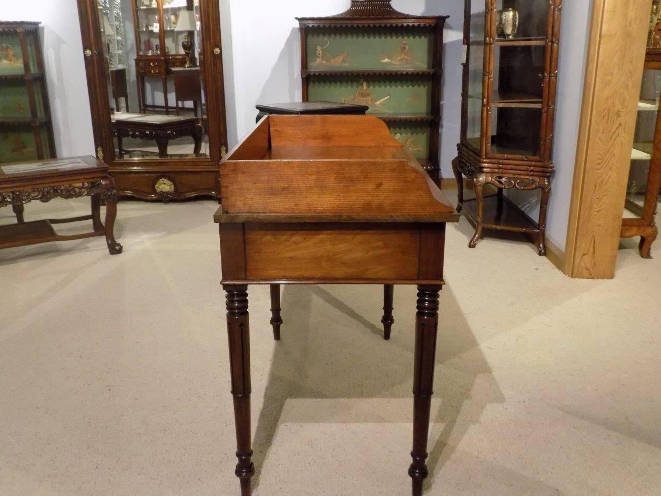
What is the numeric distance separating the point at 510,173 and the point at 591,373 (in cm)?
159

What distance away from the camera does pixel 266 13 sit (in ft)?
16.0

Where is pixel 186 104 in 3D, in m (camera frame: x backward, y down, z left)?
(-4.53, -1.07, 1.08)

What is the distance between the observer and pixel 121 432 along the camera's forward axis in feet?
6.24

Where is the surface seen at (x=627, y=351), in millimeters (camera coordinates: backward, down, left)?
(-2403, 411, -1178)

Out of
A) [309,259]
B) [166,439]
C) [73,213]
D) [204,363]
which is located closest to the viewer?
[309,259]

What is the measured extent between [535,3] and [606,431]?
2.55 meters

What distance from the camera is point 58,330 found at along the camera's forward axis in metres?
2.63

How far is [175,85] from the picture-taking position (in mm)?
4441

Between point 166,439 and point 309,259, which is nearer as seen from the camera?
point 309,259

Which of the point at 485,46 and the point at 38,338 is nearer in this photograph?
the point at 38,338

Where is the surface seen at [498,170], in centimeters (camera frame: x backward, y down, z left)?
(-357, -46, -99)

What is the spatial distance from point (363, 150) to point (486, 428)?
3.30ft

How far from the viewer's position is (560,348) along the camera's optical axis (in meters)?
2.43

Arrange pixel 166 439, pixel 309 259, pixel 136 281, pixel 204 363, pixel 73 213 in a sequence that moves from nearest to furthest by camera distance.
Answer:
pixel 309 259, pixel 166 439, pixel 204 363, pixel 136 281, pixel 73 213

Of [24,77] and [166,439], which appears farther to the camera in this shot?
[24,77]

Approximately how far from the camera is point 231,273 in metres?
1.43

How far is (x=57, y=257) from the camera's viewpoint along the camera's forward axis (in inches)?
140

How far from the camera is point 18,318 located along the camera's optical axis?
2.75 m

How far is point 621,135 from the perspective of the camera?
9.71ft

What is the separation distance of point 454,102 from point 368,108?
2.65 ft

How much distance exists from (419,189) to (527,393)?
1.09m

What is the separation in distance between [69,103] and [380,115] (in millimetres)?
2616
